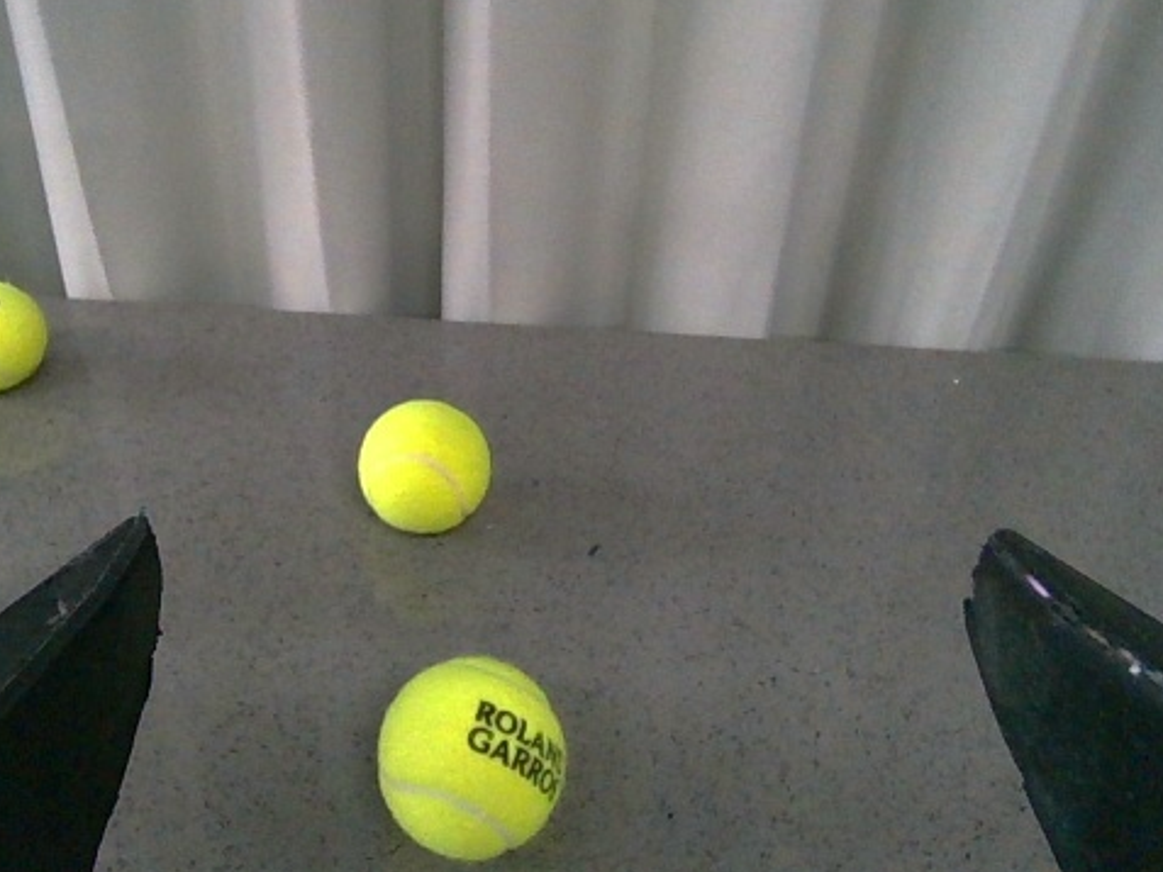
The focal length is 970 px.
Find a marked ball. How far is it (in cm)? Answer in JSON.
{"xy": [469, 758], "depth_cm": 32.6}
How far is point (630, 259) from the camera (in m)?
0.706
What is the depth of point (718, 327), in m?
0.706
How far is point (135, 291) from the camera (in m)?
0.723
